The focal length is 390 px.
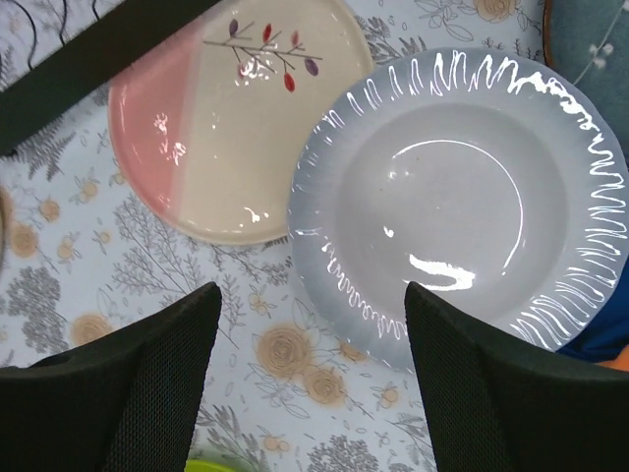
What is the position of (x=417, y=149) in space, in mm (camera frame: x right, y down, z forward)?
(74, -66, 280)

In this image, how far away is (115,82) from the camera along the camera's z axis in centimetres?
30.1

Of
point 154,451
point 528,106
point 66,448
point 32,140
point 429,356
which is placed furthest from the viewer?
point 32,140

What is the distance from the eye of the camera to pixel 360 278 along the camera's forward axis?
284 mm

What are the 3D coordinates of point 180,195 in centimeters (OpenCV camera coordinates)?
(-10.6, -3.6, 30.4)

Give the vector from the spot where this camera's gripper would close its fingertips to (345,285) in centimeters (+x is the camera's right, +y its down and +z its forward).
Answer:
(2.3, 1.3, 12.5)

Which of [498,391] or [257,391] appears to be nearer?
[498,391]

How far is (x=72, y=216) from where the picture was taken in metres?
0.330

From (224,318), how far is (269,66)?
0.651 feet

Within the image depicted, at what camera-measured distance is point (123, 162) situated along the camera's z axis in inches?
12.05

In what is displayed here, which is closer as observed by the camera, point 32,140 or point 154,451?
point 154,451

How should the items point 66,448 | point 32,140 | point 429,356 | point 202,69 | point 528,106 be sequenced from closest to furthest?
1. point 66,448
2. point 429,356
3. point 528,106
4. point 202,69
5. point 32,140

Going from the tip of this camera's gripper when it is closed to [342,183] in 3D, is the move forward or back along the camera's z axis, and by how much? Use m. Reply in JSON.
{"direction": "forward", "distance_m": 0.125}

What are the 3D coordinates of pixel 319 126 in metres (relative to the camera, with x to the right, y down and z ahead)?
(0.003, -0.074, 0.251)

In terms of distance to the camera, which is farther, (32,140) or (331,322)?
(32,140)

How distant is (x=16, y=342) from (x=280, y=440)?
256 millimetres

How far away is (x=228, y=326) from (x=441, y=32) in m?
0.274

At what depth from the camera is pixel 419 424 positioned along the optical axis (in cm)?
29.3

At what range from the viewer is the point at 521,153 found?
0.261 metres

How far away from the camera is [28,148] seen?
13.11 inches

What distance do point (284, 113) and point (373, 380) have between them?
0.213 meters

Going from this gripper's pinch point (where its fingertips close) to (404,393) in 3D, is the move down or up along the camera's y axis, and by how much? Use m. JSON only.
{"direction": "down", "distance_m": 0.098}

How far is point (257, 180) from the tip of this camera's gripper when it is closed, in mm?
163

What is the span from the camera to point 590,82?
0.248 metres

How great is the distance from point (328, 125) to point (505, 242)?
151 millimetres

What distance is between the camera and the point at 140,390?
82mm

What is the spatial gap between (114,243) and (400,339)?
0.806 feet
